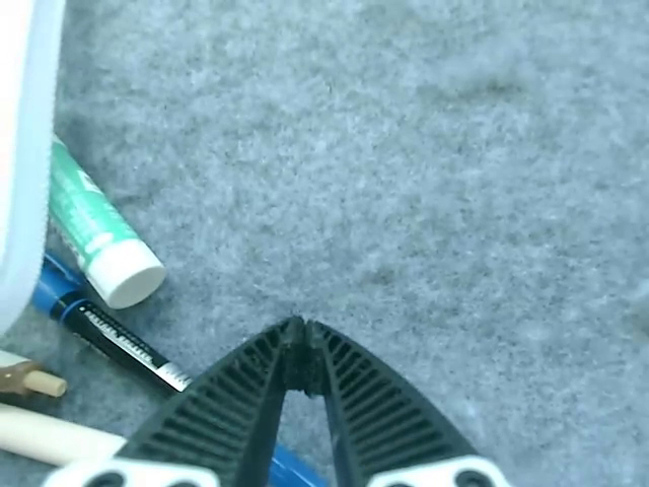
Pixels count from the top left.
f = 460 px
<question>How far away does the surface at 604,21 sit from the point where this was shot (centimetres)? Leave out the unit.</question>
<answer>15.4</answer>
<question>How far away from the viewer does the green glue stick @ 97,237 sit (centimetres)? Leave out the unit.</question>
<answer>13.7</answer>
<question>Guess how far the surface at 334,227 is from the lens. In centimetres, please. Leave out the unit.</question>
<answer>14.8</answer>
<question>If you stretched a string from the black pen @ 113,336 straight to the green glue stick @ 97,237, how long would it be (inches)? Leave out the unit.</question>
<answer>1.2</answer>
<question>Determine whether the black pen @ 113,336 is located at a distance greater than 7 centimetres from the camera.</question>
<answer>yes</answer>
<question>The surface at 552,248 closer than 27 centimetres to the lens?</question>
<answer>yes</answer>
